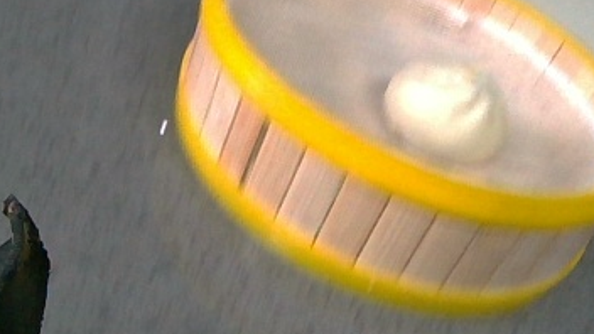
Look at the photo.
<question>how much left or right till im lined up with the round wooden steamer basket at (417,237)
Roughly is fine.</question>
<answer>0.05m to the right.</answer>
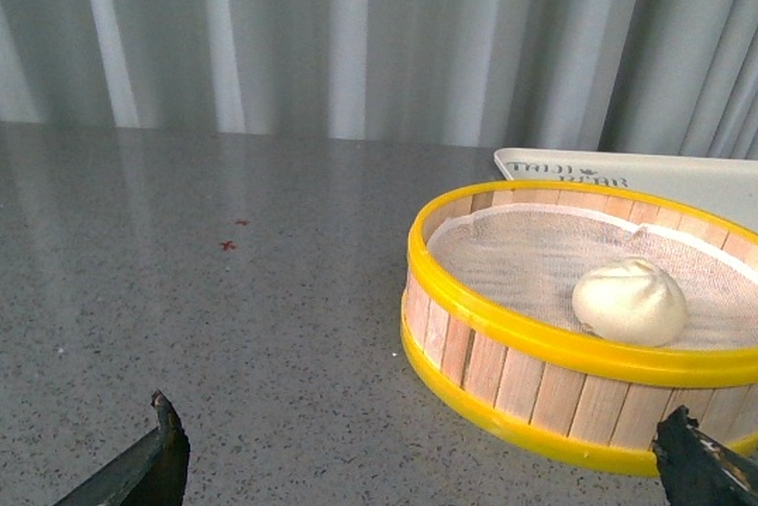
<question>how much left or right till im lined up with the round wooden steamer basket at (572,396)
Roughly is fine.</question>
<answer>0.08m to the right.</answer>
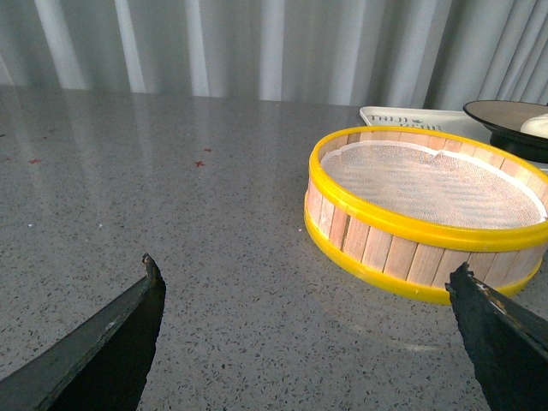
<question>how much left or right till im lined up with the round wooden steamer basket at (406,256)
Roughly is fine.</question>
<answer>0.09m to the right.</answer>
